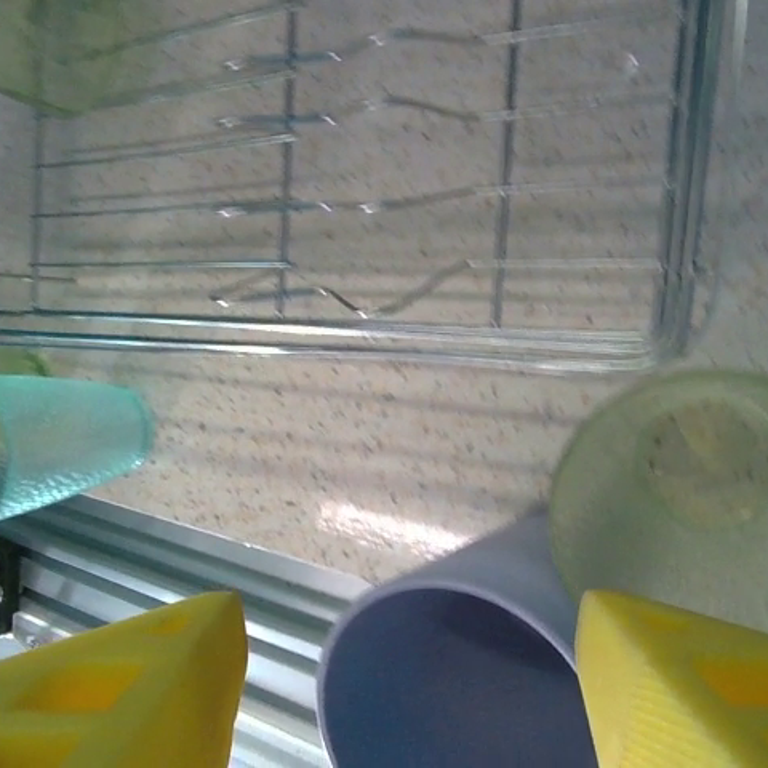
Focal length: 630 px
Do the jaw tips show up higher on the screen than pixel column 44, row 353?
No.
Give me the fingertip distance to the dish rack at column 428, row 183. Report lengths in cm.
Approximately 24.4 centimeters.
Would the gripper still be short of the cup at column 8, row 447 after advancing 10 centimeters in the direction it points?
Yes.
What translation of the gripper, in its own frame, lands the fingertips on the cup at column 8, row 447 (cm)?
Left by 18.6 centimeters; down by 8.1 centimeters; forward by 18.1 centimeters.
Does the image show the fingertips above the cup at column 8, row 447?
No.
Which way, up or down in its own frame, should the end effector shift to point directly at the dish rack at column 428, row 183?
Up.
